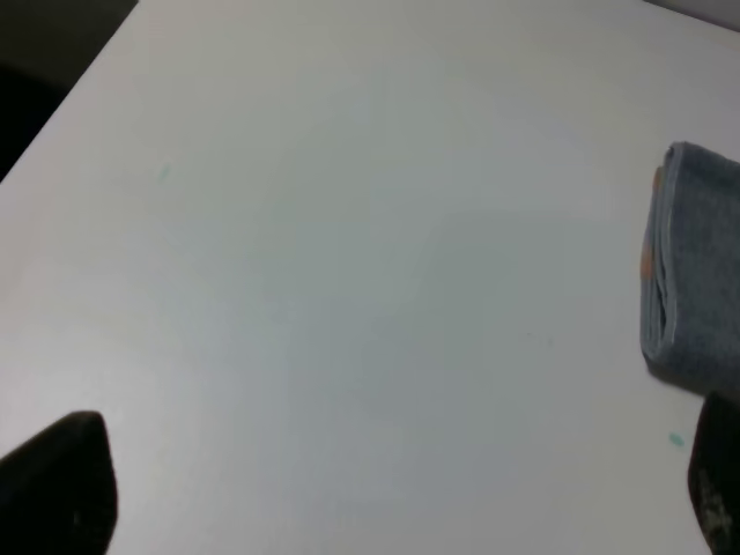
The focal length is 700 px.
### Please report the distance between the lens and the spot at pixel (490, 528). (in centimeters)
roughly 36.1 cm

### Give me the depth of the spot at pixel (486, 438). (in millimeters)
roughly 389 mm

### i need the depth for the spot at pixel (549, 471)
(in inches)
roughly 15.2 in

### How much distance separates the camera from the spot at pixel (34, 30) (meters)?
roughly 0.746 m

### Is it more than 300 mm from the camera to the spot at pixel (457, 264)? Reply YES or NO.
YES

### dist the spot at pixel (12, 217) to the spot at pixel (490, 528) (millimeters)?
roughly 325 mm

